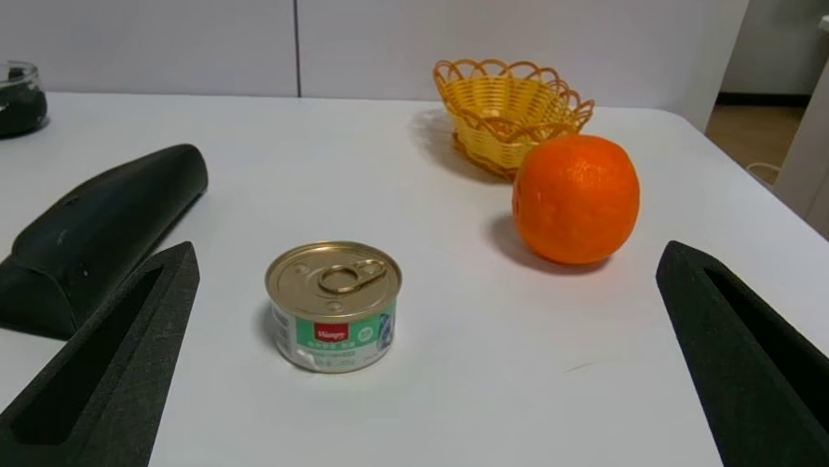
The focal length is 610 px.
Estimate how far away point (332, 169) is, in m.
0.488
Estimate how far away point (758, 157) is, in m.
2.462
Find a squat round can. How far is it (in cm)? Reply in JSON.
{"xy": [333, 280], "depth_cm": 29.7}
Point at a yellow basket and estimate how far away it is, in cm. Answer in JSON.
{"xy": [511, 103], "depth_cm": 56.4}
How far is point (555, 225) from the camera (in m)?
0.345
